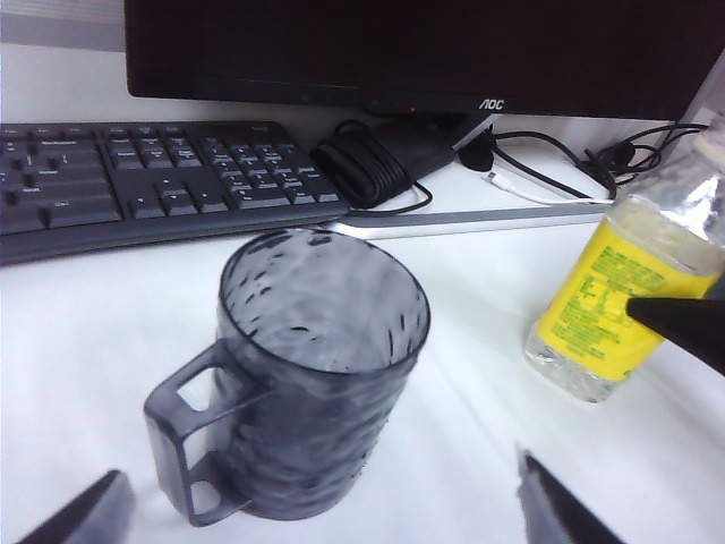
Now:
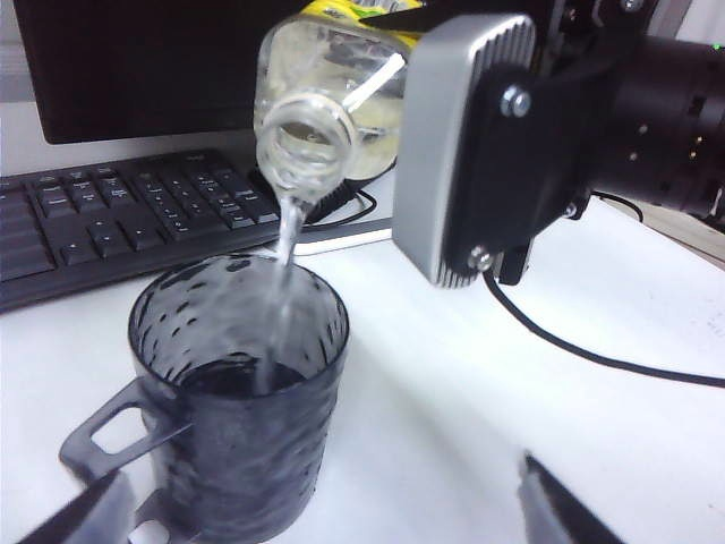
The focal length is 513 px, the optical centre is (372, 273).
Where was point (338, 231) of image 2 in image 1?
[394, 220]
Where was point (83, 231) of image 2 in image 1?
[150, 187]
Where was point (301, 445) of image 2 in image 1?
[367, 429]
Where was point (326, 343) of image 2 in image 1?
[395, 334]
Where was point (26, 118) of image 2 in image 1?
[106, 68]
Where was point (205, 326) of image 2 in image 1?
[277, 297]
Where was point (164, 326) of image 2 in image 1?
[242, 291]
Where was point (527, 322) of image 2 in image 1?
hidden
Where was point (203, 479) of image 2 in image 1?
[266, 448]
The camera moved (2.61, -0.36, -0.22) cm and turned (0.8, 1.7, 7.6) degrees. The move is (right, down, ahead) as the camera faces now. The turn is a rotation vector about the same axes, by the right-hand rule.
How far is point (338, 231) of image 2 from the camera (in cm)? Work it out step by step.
Same point in image 1: (394, 220)
Lens distortion: small
Corrected for the turn = (394, 220) rotated by (-0.8, -1.7, -7.6) degrees = (372, 226)
Disparity in x = 372 - 338 = 34 px
Pixels from centre = 372 - 372 = 0 px
Depth = (focal length * move right - pixels from centre * move ahead) / disparity = (513 * 2.61 - 0 * (-0.22)) / 34 = (1338.93 - 0) / 34 = 1338.93 / 34 = 39.4 cm
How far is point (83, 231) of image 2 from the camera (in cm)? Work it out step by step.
Same point in image 1: (150, 187)
Lens distortion: small
Corrected for the turn = (150, 187) rotated by (-0.8, -1.7, -7.6) degrees = (123, 225)
Disparity in x = 123 - 83 = 40 px
Pixels from centre = 123 - 372 = -249 px
Depth = (focal length * move right - pixels from centre * move ahead) / disparity = (513 * 2.61 - (-249) * (-0.22)) / 40 = (1338.93 - 54.78) / 40 = 1284.15 / 40 = 32.1 cm
